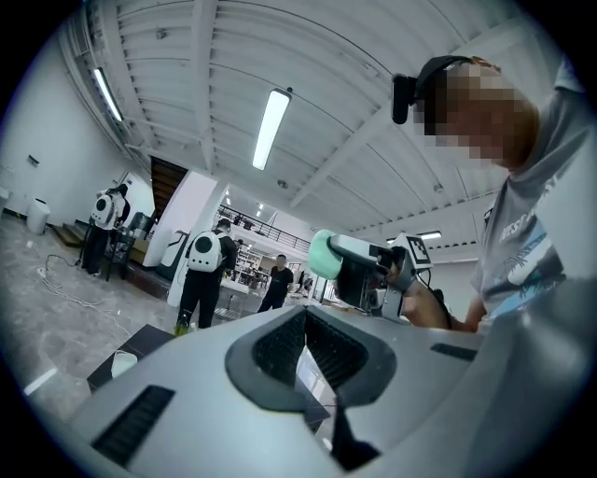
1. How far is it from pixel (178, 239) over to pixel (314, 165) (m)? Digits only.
3.09
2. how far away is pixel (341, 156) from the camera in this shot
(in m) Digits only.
1.53
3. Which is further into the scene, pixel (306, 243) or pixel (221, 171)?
pixel (306, 243)
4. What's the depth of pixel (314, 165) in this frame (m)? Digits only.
2.04
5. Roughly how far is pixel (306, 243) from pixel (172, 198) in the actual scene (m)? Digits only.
4.17
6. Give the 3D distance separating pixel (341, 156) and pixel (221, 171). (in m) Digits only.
2.49
